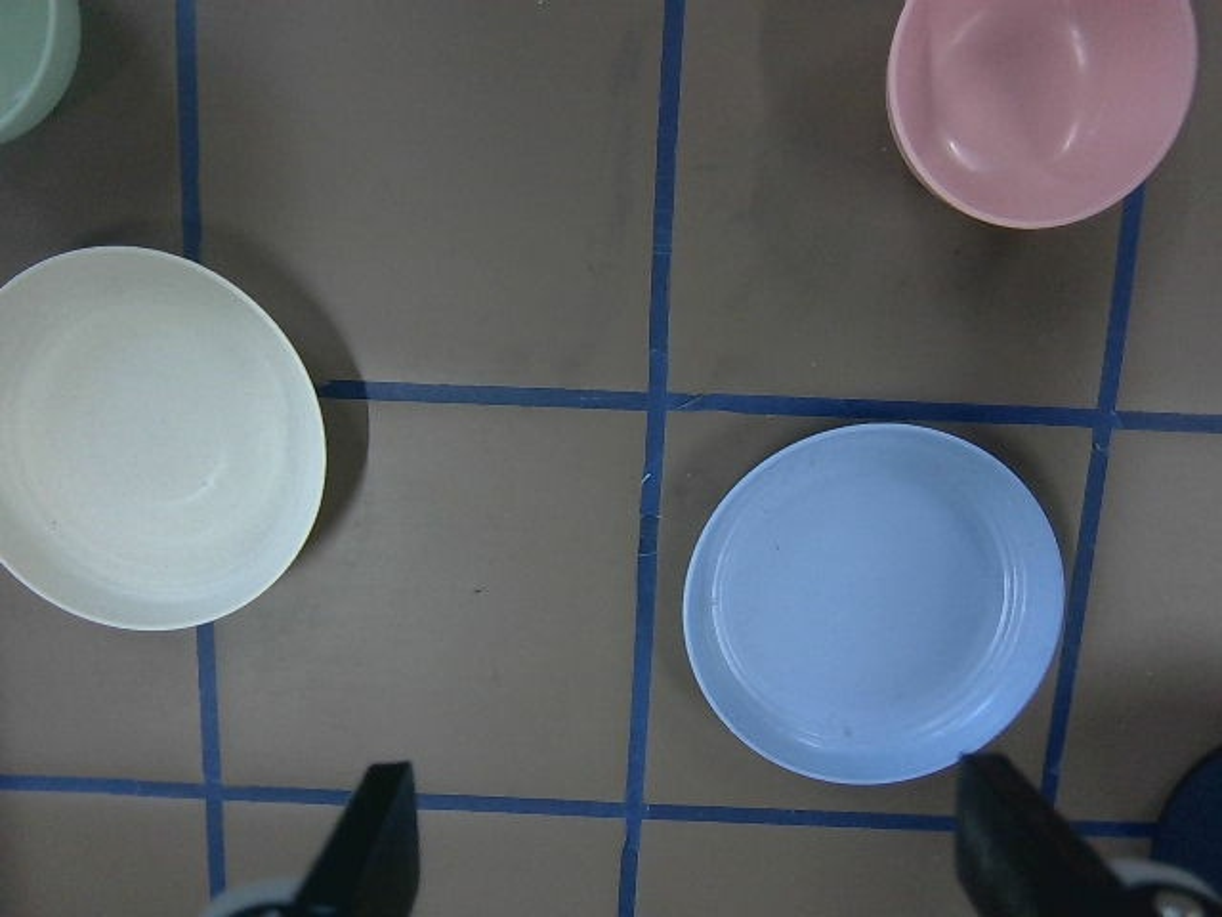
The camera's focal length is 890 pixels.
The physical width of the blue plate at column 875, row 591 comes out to 20 cm.
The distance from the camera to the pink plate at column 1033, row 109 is 43 cm.
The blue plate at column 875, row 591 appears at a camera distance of 49 cm.
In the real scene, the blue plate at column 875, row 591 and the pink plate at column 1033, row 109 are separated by 26 cm, point to point.
